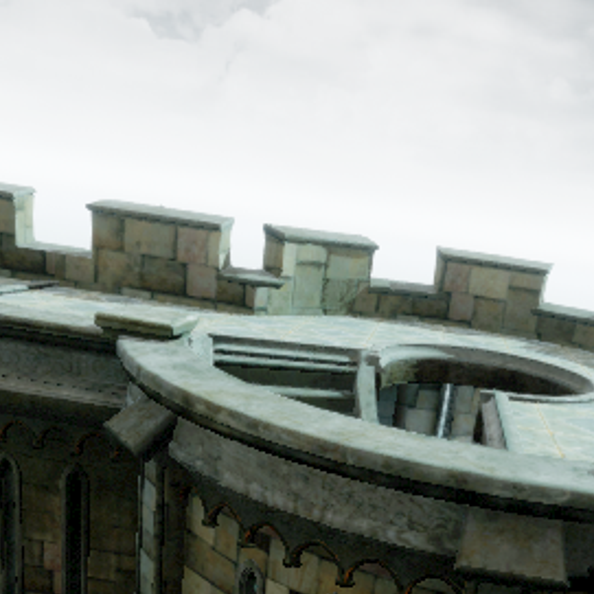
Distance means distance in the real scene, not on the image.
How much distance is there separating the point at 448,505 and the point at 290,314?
26.6 feet

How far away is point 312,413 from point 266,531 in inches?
51.2

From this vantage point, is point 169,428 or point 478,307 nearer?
point 169,428

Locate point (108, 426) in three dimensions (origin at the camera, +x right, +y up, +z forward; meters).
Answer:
(-1.98, -1.43, 7.72)

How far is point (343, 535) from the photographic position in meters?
6.11

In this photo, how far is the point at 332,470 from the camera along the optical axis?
5846mm

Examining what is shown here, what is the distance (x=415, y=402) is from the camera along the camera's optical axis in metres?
14.8

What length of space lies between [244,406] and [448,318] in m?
8.87

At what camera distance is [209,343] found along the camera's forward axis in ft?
32.9

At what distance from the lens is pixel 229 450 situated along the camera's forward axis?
6660 millimetres

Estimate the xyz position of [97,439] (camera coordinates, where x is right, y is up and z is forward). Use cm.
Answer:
(-264, -198, 970)

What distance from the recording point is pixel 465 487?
5339 mm

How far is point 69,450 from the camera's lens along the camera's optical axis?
32.2 feet

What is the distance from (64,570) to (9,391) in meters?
2.71

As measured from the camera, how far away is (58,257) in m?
13.4

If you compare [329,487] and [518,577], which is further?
[329,487]

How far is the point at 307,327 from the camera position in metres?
12.3

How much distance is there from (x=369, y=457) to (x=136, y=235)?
8.44 m

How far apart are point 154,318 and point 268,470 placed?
334 centimetres

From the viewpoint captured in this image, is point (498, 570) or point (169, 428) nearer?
point (498, 570)

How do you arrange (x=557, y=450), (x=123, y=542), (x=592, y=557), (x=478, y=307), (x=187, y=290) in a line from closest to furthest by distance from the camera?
(x=592, y=557), (x=557, y=450), (x=123, y=542), (x=187, y=290), (x=478, y=307)

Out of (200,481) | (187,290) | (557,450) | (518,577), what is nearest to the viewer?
(518,577)

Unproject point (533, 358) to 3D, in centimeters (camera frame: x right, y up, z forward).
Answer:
(403, -105, 1156)
